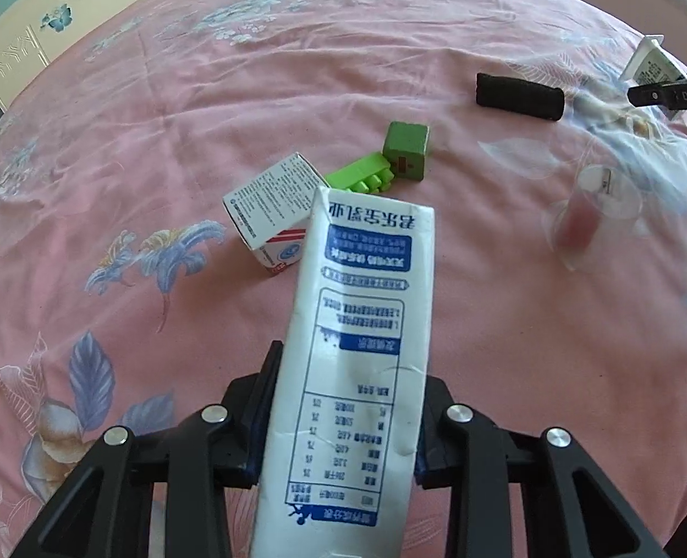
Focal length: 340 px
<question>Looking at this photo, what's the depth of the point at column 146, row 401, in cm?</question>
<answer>17.7</answer>
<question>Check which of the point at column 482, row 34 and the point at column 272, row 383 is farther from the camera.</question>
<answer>point at column 482, row 34</answer>
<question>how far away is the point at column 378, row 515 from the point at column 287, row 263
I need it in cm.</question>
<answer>16.4</answer>
